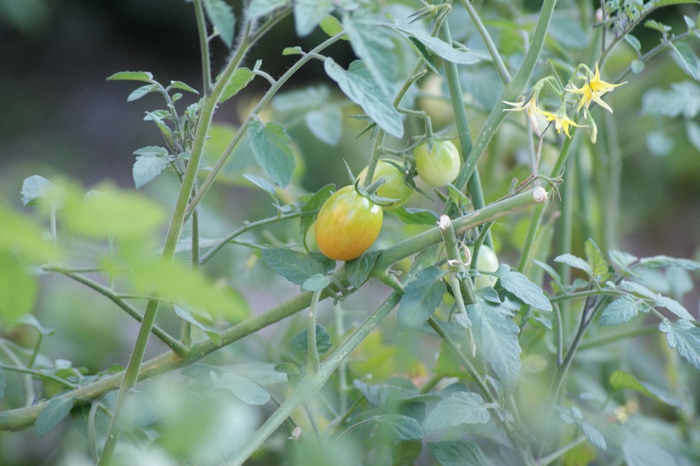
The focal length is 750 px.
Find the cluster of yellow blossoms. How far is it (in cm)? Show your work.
Pixel: (560, 114)
Edge pixels: (505, 111), (626, 81)
Apparent size = √((626 - 505)² + (111 - 81)²) = 125 px
Real size ≈ 5.4 cm
Distance from the camera = focal length × real size / apparent size = 750 × 5.4 / 125 = 32.4 cm
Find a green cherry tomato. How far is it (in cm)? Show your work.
Pixel: (347, 224)
Edge pixels: (330, 257), (362, 196)
Apparent size = √((362 - 330)² + (257 - 196)²) = 69 px
Real size ≈ 3.0 cm
Distance from the camera = focal length × real size / apparent size = 750 × 3.0 / 69 = 32.6 cm
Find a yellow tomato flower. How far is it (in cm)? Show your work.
Pixel: (594, 91)
Edge pixels: (576, 108), (626, 81)
Apparent size = √((626 - 576)² + (108 - 81)²) = 57 px
Real size ≈ 2.5 cm
Distance from the camera = focal length × real size / apparent size = 750 × 2.5 / 57 = 32.9 cm
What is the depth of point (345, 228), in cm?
32.3
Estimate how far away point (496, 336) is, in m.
0.300
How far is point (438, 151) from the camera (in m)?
0.332
